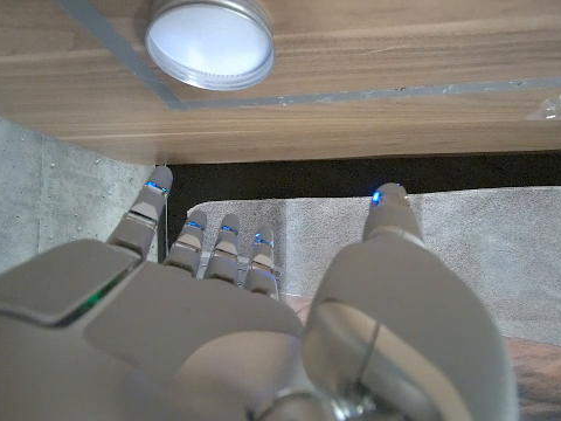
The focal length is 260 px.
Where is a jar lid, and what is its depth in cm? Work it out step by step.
Position in the image: (209, 42)
Edges: (145, 45), (272, 45)
Apparent span = 272 − 145 = 127 px
Physical span ≈ 8.5 cm
Distance from the camera = focal length × physical span / apparent span = 260 × 8.5 / 127 = 17.4 cm
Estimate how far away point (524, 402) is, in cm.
41.1
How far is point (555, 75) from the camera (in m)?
0.23
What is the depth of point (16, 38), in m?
0.18
